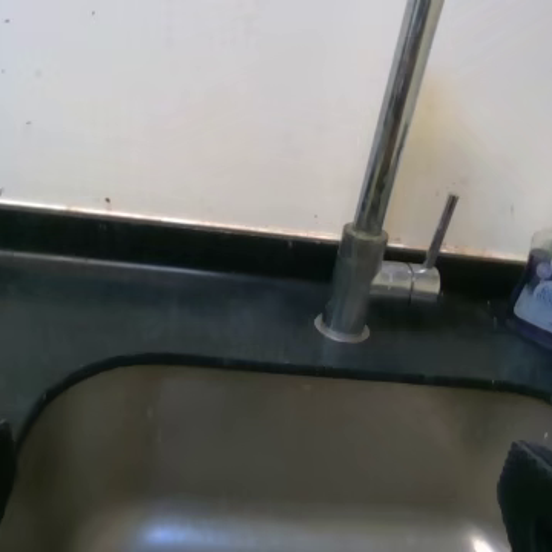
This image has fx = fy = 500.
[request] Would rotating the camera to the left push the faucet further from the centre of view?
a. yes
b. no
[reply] a
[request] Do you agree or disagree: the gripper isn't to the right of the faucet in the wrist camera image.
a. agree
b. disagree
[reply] a
